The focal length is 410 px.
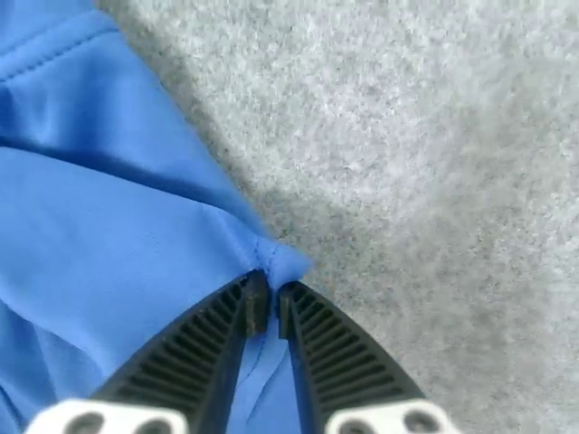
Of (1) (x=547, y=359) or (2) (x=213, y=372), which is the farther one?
(1) (x=547, y=359)

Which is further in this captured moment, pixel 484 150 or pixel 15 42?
pixel 484 150

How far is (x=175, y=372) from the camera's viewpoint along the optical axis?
3.42 inches

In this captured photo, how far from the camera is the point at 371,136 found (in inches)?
5.89

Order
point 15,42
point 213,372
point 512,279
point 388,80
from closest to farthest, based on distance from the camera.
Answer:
1. point 213,372
2. point 15,42
3. point 388,80
4. point 512,279

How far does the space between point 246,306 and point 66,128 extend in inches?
3.04

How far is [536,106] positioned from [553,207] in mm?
42

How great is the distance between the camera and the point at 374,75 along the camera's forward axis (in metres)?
0.145

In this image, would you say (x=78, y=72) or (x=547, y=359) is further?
(x=547, y=359)

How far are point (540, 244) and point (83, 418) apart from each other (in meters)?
0.170

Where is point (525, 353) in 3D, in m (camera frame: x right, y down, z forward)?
(0.100, 0.059, 0.179)

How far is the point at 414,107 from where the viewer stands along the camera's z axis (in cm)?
14.9

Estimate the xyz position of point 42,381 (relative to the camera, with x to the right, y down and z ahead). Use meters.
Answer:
(-0.094, 0.060, 0.150)

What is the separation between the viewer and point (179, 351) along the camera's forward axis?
9.2cm

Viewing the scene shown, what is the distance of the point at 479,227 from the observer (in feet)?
0.534

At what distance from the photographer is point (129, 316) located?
5.43 inches

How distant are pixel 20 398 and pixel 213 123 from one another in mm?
123

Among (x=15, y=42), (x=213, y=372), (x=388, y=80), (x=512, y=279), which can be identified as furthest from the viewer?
(x=512, y=279)

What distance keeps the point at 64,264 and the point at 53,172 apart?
30mm

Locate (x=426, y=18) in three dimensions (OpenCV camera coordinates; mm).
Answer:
(45, -70, 143)

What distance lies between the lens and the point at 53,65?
0.118 metres

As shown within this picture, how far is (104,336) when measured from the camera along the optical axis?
0.453 ft

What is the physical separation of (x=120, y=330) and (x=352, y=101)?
0.113 meters
